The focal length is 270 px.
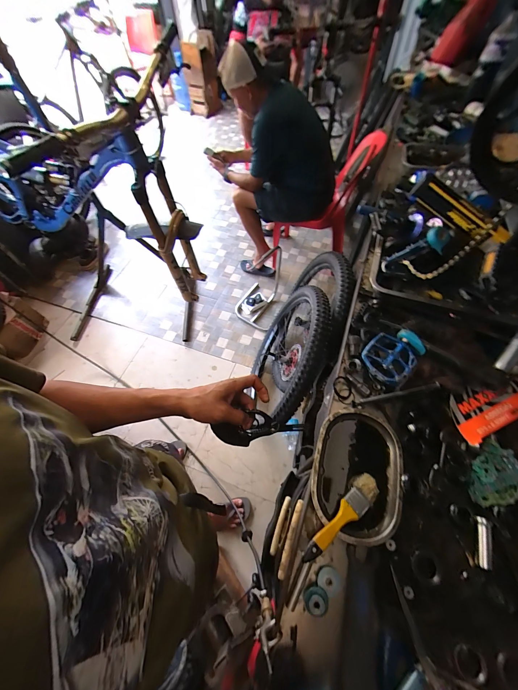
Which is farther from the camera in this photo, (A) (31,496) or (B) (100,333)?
(B) (100,333)

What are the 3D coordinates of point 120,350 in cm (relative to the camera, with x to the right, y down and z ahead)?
(-84.8, 3.7, 162.7)

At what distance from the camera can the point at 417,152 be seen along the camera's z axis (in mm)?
1011

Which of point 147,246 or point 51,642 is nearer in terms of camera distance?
point 51,642

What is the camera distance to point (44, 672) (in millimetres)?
146

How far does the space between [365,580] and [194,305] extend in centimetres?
156.4

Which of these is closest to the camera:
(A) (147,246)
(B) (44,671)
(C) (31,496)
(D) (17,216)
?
(B) (44,671)

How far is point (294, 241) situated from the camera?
2.08m

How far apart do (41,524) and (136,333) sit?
1.62 metres

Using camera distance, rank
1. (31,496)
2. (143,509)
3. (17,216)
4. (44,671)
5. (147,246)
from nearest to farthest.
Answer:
(44,671)
(31,496)
(143,509)
(17,216)
(147,246)

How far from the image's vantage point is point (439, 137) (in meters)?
1.06

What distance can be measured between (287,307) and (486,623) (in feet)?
3.64

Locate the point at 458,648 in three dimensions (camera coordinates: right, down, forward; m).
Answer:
(0.289, 0.438, 0.383)

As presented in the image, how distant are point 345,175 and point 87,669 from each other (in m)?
2.03

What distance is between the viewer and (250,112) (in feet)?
4.35

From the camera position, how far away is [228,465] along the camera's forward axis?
1282 millimetres

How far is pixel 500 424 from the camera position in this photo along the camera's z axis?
50.8 cm

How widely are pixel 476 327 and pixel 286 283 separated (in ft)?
4.14

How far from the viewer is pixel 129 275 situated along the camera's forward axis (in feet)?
6.30

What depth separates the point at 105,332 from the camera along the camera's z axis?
1672 millimetres

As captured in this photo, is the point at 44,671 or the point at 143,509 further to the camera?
the point at 143,509

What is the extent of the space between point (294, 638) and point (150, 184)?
116.8cm

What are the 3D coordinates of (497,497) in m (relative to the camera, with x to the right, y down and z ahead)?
(0.409, 0.262, 0.455)
